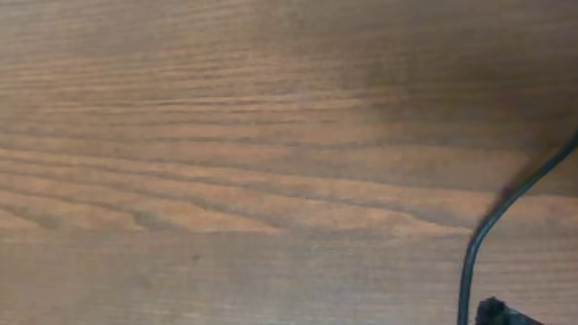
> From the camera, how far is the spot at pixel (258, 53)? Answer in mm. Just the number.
353
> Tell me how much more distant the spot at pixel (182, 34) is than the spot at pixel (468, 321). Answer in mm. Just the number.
83
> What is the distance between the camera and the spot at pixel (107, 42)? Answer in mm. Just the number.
383
